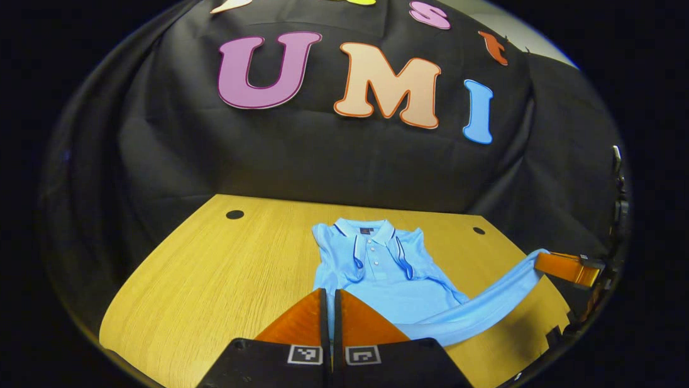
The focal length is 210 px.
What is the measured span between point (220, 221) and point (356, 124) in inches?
19.16

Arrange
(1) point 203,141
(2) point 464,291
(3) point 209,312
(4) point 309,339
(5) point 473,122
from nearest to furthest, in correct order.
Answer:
(4) point 309,339 → (3) point 209,312 → (2) point 464,291 → (1) point 203,141 → (5) point 473,122

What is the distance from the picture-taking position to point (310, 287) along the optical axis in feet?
1.053

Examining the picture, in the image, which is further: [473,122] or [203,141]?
[473,122]

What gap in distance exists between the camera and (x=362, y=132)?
55.5 centimetres

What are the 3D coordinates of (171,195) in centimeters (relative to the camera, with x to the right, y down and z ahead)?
(-61.5, -0.8, 52.3)

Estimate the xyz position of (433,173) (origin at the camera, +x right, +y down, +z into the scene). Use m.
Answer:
(0.306, -0.082, 0.641)

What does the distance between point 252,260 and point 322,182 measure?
0.348 metres

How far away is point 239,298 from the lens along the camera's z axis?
262 mm

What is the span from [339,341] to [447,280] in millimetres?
366

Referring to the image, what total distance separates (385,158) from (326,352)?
0.592 meters

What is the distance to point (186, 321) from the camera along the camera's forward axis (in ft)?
0.581

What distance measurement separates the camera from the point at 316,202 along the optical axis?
658mm

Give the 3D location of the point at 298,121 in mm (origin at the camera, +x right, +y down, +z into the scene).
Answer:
(-125, -231, 518)

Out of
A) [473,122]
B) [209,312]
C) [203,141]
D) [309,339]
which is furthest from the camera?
[473,122]

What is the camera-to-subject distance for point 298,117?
51.2cm

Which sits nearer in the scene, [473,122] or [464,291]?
[464,291]

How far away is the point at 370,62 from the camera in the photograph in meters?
0.456

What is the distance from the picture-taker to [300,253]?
0.408 m

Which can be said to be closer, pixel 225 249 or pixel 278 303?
pixel 278 303

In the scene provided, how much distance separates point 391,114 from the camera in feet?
1.757

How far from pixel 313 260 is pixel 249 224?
21.6 centimetres

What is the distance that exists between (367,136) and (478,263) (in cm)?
51.2
